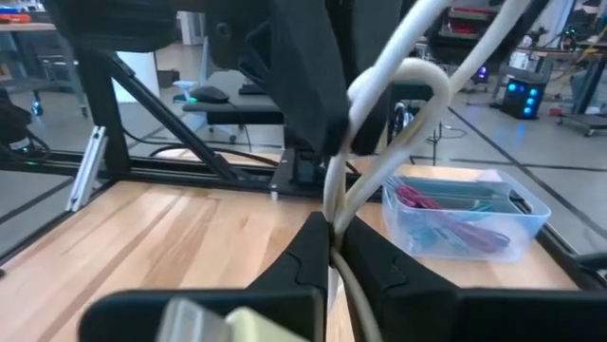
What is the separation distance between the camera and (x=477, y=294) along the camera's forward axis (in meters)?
0.036

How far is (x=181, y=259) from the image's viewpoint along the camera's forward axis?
40.5 centimetres

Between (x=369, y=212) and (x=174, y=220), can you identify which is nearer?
(x=174, y=220)

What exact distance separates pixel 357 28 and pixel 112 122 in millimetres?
591

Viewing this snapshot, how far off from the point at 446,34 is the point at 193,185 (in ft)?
1.720

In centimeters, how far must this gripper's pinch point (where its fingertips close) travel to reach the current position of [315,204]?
42.7

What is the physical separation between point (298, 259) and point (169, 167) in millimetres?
612

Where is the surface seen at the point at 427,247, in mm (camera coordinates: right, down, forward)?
(168, 101, 419)

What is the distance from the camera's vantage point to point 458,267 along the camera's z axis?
406 millimetres

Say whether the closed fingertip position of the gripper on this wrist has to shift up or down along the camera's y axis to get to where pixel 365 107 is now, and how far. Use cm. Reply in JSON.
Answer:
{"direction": "up", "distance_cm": 3.0}

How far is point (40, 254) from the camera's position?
40.4cm

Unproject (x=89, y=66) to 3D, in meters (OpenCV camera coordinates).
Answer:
(-0.343, -0.172, 0.490)

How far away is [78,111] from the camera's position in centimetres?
349.5

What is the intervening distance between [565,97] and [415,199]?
536.6cm

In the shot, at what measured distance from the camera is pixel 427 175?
0.642 meters

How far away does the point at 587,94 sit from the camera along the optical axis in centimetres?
382.5

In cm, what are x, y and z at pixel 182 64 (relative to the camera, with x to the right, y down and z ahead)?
(-169.3, -152.6, 430.1)

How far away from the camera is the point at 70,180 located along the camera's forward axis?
0.609 m

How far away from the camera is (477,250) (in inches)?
16.35

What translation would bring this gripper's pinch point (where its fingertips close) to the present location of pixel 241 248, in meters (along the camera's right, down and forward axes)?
(-0.097, 0.086, 0.319)

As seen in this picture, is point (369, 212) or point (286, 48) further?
point (369, 212)

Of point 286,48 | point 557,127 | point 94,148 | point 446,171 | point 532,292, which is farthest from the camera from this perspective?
point 557,127

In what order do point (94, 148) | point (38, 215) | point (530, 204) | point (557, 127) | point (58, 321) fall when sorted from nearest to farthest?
point (58, 321)
point (530, 204)
point (38, 215)
point (94, 148)
point (557, 127)

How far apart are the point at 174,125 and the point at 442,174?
0.536 m

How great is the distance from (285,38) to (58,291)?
16.97 inches

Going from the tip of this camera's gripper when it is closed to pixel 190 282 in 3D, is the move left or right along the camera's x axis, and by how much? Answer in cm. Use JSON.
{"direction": "left", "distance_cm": 14.7}

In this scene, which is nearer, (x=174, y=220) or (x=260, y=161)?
(x=174, y=220)
